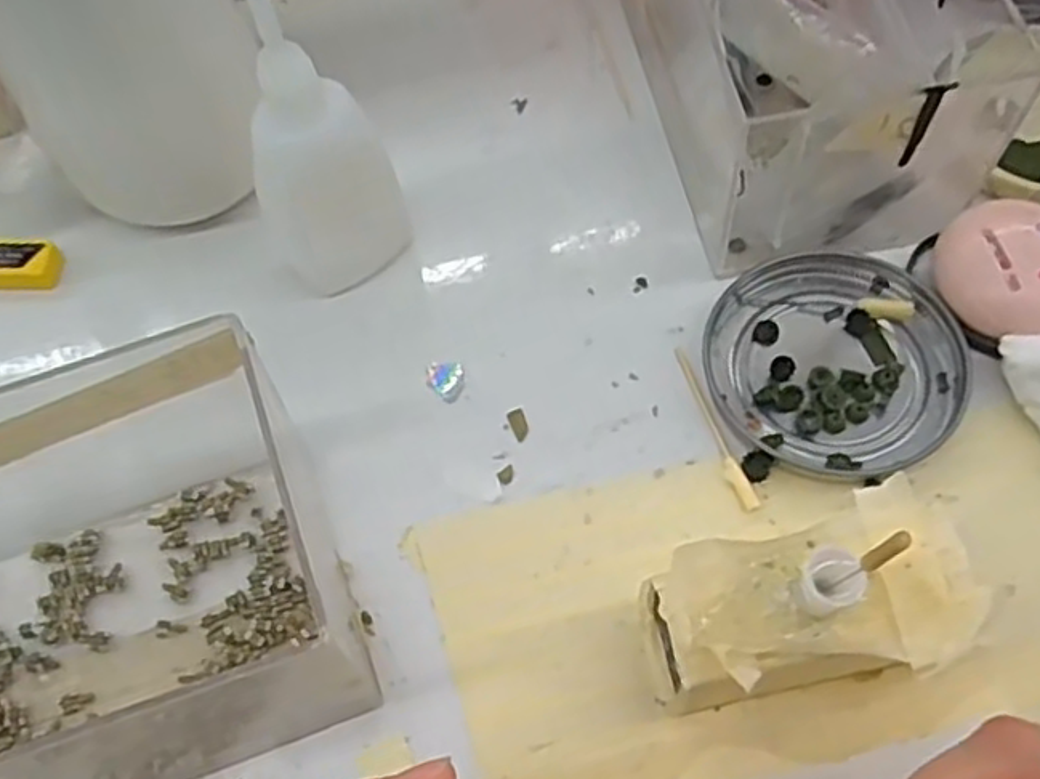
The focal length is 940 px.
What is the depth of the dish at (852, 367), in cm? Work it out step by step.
Edges: (703, 367), (972, 369)
Real span ≈ 8.5 cm
Span in pixels = √((972 − 703)² + (369 − 367)²) = 269 px
Depth = focal length × real span / span in pixels = 940 × 8.5 / 269 = 29.7 cm
